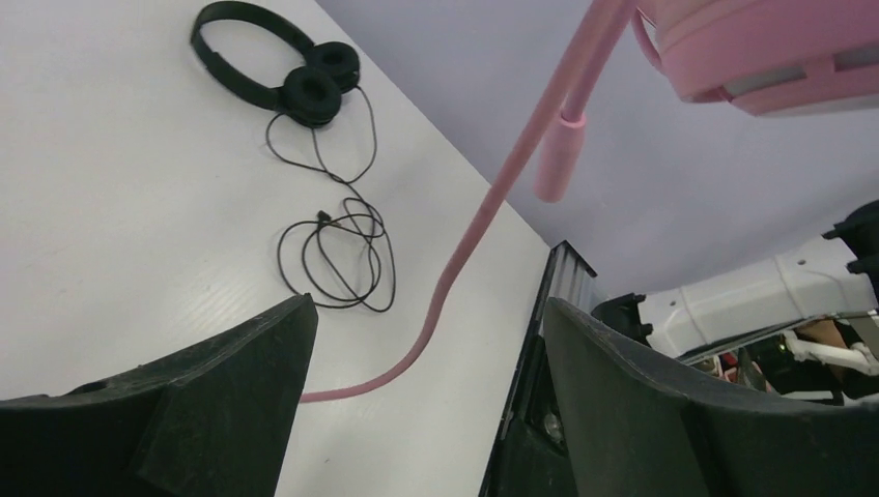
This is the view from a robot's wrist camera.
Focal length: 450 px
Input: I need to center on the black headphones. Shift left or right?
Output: Left.
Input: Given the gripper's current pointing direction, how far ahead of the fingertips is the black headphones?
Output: 370 millimeters.
